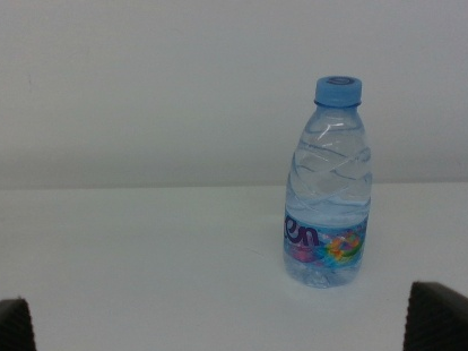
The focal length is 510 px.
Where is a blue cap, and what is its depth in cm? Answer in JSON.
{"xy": [339, 90], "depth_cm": 35.5}
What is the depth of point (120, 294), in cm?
42.7
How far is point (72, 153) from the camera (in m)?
0.644
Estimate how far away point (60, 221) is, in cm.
54.3
